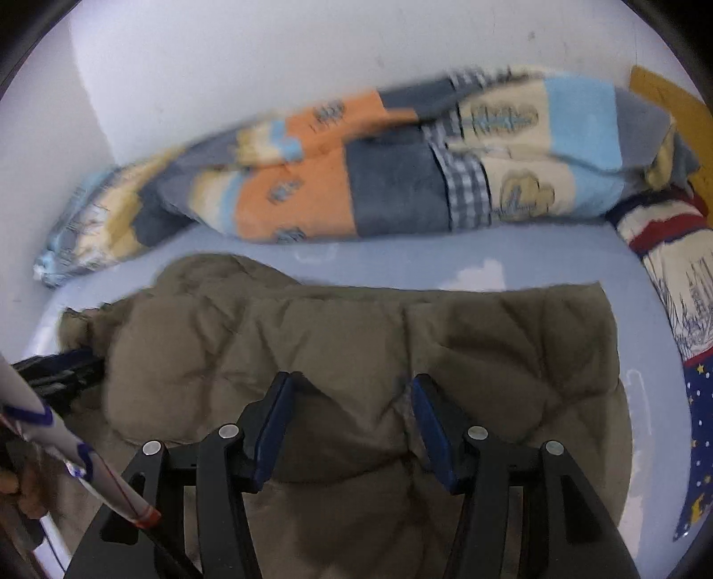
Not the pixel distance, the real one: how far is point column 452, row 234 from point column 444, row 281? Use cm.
8.2 centimeters
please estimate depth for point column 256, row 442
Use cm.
7.2 centimeters
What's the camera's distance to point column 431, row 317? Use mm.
128 millimeters
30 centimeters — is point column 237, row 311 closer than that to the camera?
yes
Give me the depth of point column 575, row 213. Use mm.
282 millimeters
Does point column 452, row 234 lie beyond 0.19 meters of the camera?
yes
